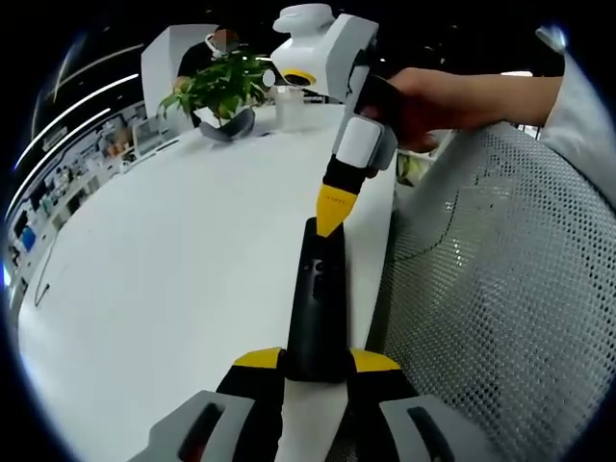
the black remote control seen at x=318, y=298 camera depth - 5 in
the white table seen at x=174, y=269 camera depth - 7 in
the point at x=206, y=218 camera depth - 9 in
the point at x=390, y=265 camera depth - 8 in
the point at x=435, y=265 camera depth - 6 in
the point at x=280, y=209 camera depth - 10 in
